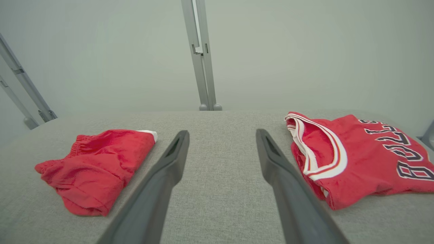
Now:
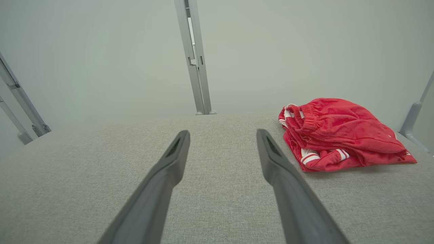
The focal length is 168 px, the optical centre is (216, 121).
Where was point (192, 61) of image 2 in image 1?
[196, 49]
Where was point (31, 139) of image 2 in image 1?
[37, 124]
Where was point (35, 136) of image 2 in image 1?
[41, 122]
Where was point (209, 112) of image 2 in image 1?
[214, 105]
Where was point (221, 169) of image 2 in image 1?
[214, 184]
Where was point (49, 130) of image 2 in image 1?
[55, 116]
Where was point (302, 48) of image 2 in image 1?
[321, 37]
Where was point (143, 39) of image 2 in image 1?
[144, 23]
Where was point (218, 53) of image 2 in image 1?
[224, 40]
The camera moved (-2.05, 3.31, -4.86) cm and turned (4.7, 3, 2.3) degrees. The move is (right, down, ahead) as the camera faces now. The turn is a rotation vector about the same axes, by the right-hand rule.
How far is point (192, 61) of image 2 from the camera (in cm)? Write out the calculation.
Same point in image 1: (196, 49)
Lens distortion: small
Corrected for the turn = (196, 49) rotated by (-4.7, -3, -2.3) degrees = (185, 65)
Disparity in x = 185 - 192 = -7 px, too small to triangulate
Depth ≈ 73.3 cm
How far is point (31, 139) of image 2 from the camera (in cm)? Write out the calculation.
Same point in image 1: (37, 124)
Lens distortion: too large to triangulate
Depth ≈ 93.6 cm
